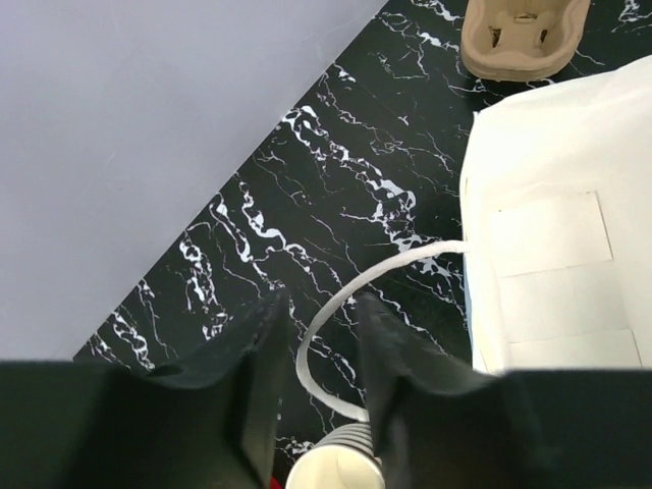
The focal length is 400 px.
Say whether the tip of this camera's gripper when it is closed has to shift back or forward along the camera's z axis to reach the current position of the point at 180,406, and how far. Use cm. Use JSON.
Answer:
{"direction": "back", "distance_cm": 10.6}

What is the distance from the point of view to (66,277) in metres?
0.481

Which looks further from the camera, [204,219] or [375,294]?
[204,219]

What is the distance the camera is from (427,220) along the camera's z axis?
1.478 feet

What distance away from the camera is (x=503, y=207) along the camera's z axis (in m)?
0.422

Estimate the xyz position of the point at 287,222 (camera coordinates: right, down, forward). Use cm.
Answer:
(-5.1, -3.3, 51.3)

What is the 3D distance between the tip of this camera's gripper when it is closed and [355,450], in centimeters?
19.9

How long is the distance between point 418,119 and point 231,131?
0.227 m

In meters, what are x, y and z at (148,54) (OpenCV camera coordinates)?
(-0.159, -0.172, 0.350)

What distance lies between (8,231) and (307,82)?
0.372 m

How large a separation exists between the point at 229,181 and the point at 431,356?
20.00 inches

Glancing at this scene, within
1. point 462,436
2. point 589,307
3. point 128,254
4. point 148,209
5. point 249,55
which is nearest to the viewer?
point 462,436

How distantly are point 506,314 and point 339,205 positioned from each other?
224 mm

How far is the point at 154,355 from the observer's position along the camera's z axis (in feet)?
1.846

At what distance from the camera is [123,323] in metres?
0.589

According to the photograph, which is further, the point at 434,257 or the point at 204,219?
the point at 204,219

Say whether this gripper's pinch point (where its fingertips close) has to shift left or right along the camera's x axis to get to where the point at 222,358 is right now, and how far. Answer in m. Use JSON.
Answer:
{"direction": "left", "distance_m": 0.019}

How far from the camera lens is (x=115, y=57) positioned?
333mm

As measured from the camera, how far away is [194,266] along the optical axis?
0.556 m

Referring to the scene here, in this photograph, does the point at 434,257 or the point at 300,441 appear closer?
the point at 434,257

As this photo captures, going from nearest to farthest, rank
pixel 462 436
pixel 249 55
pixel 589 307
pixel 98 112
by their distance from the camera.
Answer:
1. pixel 462 436
2. pixel 98 112
3. pixel 589 307
4. pixel 249 55

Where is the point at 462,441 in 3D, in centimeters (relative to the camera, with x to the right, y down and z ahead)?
(1.5, 2.2, 4.4)

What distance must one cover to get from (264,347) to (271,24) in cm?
41.7

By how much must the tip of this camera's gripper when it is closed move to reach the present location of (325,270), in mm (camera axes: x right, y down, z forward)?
(0, 8, 337)

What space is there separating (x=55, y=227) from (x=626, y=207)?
1.904ft

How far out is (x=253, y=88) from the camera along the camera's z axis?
1.511 feet

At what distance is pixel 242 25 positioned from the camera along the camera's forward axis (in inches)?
15.48
